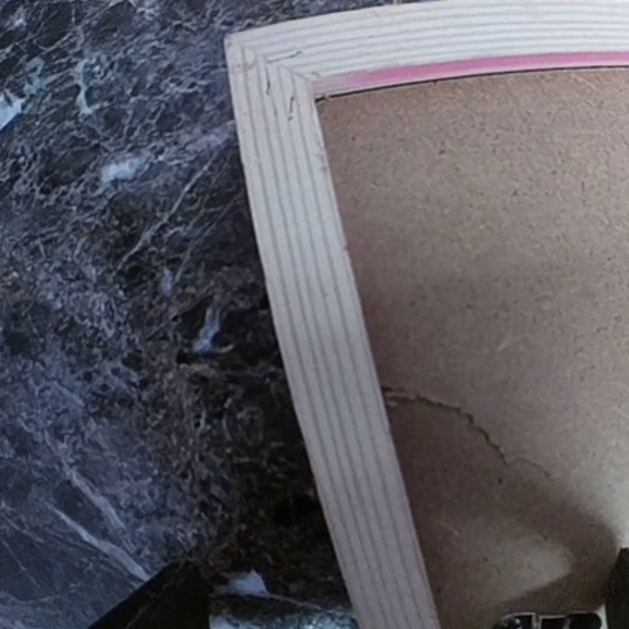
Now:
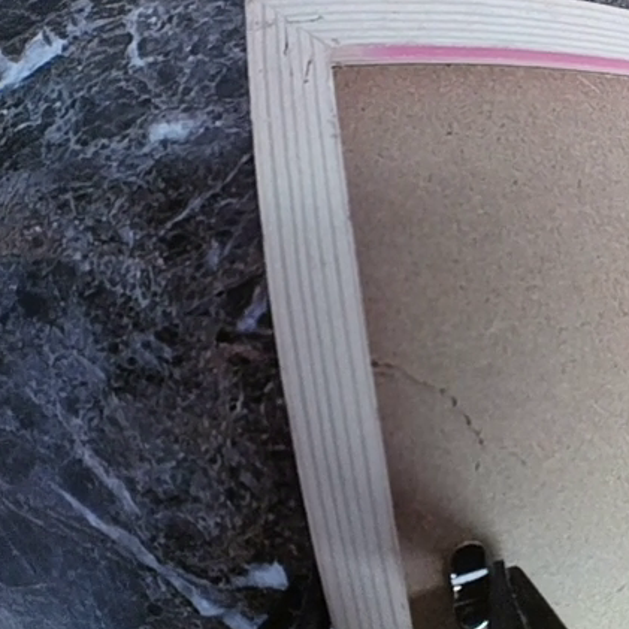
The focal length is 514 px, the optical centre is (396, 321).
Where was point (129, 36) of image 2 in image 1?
[77, 87]
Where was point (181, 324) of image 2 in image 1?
[144, 350]
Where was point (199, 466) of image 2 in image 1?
[173, 481]
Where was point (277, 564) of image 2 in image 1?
[254, 572]
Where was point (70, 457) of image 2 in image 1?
[61, 479]
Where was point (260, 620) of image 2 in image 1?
[245, 627]
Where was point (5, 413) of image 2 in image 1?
[2, 442]
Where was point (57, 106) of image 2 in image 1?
[21, 161]
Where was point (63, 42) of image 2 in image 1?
[22, 101]
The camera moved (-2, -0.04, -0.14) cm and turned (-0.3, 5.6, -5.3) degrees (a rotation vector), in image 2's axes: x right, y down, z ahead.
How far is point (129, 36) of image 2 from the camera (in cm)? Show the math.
In image 1: (77, 87)
Lens distortion: too large to triangulate
Depth: about 8.8 cm
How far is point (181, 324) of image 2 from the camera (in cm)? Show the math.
In image 1: (144, 350)
Lens distortion: too large to triangulate
Depth: about 9.2 cm
